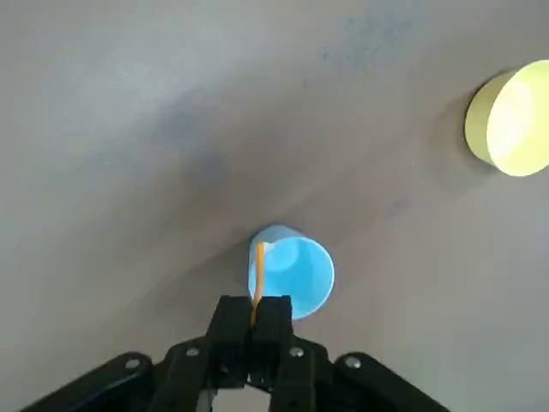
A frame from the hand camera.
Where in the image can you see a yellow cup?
(x=510, y=118)
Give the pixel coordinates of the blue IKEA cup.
(x=292, y=270)
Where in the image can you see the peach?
not in view
